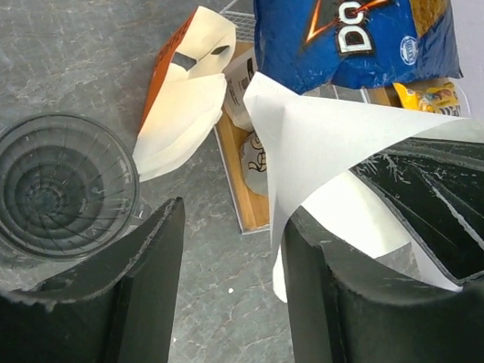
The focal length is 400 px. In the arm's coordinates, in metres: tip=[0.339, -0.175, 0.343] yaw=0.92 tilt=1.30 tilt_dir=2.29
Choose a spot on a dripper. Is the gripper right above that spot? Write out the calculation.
Dripper: at (59, 183)
Where the gripper would land: (231, 206)
Error right in the image ≈ -0.021 m
Error up in the image ≈ 0.058 m
Image right, in the arm's axes = (cos(yaw), sin(yaw)) = (cos(0.92), sin(0.92)) = (0.606, 0.796)
Image up, in the arm's axes = (-sin(yaw), cos(yaw)) = (-0.796, 0.606)
Move = error right × image right + error up × image up = -0.021 × (0.606, 0.796) + 0.058 × (-0.796, 0.606) = (-0.059, 0.018) m
New position = tip + move = (0.339, -0.175) + (-0.059, 0.018) = (0.280, -0.157) m
Distance to move = √((-0.059)² + 0.018²) = 0.062 m
Lined up (within 0.02 m)? 0.062 ≥ 0.02, so no
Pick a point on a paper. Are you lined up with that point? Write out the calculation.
Paper: at (317, 138)
Where the gripper would land: (231, 206)
Error right in the image ≈ 0.002 m
Error up in the image ≈ 0.014 m
Image right, in the arm's axes = (cos(yaw), sin(yaw)) = (cos(0.92), sin(0.92)) = (0.606, 0.796)
Image up, in the arm's axes = (-sin(yaw), cos(yaw)) = (-0.796, 0.606)
Move = error right × image right + error up × image up = 0.002 × (0.606, 0.796) + 0.014 × (-0.796, 0.606) = (-0.010, 0.010) m
New position = tip + move = (0.339, -0.175) + (-0.010, 0.010) = (0.329, -0.165) m
Distance to move = √((-0.010)² + 0.010²) = 0.014 m
Lined up (within 0.02 m)? 0.014 < 0.02, so yes
